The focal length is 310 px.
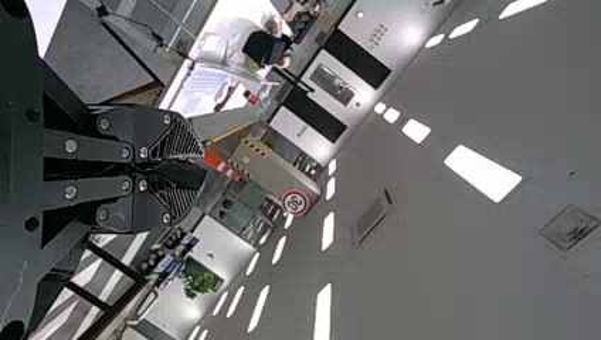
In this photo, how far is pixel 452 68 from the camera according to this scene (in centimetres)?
556.5

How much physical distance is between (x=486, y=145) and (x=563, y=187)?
1.156 m

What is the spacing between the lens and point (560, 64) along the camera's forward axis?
112.25 inches

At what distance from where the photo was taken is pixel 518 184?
7.635ft

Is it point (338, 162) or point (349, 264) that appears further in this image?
point (338, 162)

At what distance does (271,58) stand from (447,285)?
6.762 feet

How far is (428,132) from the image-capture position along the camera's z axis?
4591 mm

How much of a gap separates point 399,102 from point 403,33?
9.790 feet

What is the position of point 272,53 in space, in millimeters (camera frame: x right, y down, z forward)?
(-130, -537, 1416)

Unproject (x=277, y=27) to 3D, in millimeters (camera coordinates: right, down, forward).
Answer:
(-113, -674, 1454)

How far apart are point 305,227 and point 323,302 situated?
338.0 centimetres

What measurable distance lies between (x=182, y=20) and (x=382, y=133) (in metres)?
5.488

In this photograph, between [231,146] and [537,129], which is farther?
[231,146]

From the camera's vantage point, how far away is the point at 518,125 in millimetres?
2813

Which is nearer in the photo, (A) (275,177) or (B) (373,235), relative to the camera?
(B) (373,235)

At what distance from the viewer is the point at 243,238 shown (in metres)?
10.500

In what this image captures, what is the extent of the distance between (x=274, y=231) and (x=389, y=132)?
5.518m

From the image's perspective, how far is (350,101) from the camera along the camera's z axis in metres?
9.584

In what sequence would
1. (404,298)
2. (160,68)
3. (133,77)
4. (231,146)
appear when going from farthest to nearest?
(231,146) > (404,298) > (160,68) > (133,77)

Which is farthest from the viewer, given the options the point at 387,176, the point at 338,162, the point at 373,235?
the point at 338,162

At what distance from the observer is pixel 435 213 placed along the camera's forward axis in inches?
120.02

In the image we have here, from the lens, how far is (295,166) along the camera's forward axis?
32.965 feet

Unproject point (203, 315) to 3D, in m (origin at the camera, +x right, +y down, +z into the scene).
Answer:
(-2.950, 4.439, 9.227)
